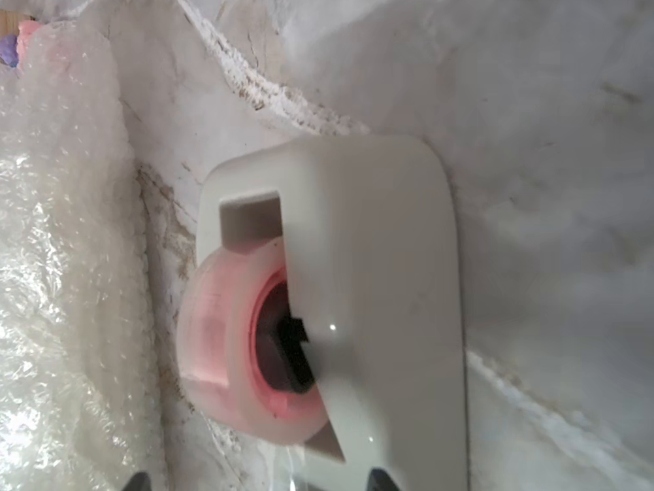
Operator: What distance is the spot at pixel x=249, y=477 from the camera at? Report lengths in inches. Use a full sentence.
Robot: From the lens, the spot at pixel x=249, y=477 is about 7.5 inches away.
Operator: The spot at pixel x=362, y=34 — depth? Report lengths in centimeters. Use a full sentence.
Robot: From the viewpoint of this photo, the spot at pixel x=362, y=34 is 14.2 centimeters away.
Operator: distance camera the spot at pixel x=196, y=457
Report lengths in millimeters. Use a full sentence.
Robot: The camera is separated from the spot at pixel x=196, y=457 by 216 millimeters.
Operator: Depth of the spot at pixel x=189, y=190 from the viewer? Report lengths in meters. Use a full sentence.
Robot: From the viewpoint of this photo, the spot at pixel x=189, y=190 is 0.205 meters away.
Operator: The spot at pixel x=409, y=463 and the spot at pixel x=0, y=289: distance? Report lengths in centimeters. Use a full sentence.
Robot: The distance of the spot at pixel x=409, y=463 from the spot at pixel x=0, y=289 is about 16.7 centimeters.
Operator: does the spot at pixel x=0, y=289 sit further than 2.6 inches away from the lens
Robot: yes
